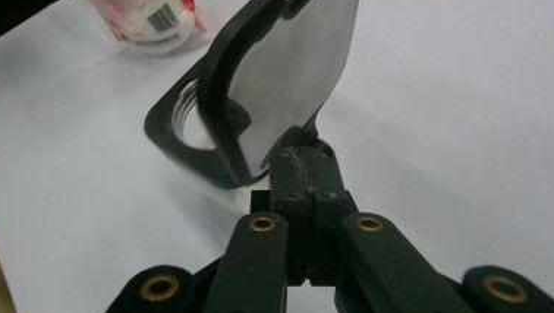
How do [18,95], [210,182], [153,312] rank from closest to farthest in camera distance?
[153,312] < [210,182] < [18,95]

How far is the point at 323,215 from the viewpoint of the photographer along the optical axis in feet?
0.26

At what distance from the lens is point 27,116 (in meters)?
0.34

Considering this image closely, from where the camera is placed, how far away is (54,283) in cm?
23.1

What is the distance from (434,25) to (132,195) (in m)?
0.29

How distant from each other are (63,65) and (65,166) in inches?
6.13

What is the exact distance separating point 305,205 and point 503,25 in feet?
0.89

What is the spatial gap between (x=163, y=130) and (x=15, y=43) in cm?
42.1

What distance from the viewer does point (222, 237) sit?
0.714 feet

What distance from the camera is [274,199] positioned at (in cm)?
8.3

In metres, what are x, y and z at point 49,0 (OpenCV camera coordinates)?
(-0.340, -0.233, 0.465)

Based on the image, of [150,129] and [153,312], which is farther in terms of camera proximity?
[150,129]

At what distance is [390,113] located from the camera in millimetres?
238

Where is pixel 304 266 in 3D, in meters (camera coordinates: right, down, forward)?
(0.007, 0.029, 0.082)

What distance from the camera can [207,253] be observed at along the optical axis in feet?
0.70

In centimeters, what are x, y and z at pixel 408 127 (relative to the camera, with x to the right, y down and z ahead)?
(9.3, -2.0, 22.8)

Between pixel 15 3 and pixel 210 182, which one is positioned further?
pixel 15 3

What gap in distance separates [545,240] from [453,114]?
93mm

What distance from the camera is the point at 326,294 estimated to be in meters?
0.18

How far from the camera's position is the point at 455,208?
0.631 feet

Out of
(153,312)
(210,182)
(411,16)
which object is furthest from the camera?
(411,16)

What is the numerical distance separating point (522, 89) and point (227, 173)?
217mm

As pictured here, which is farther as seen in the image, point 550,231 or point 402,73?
point 402,73
